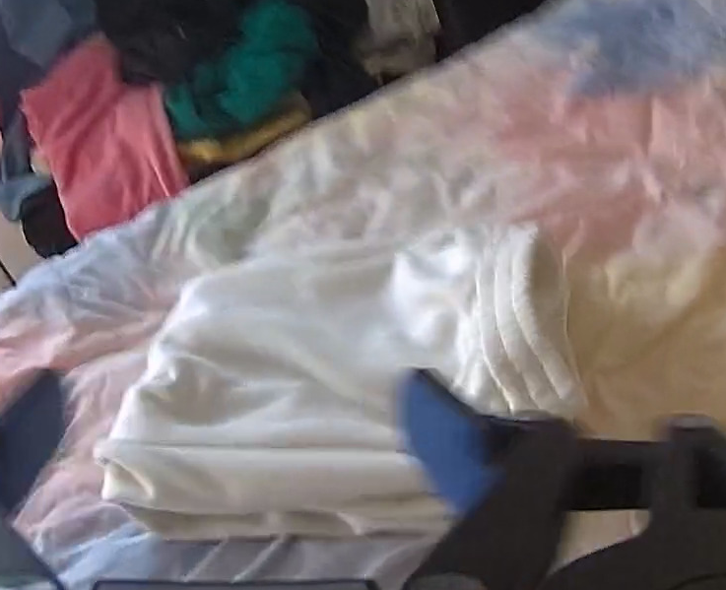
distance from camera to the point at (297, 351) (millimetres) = 549
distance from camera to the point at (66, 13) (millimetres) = 1461
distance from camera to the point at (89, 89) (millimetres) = 1394
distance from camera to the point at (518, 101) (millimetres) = 766
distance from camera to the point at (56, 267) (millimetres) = 744
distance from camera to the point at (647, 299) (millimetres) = 528
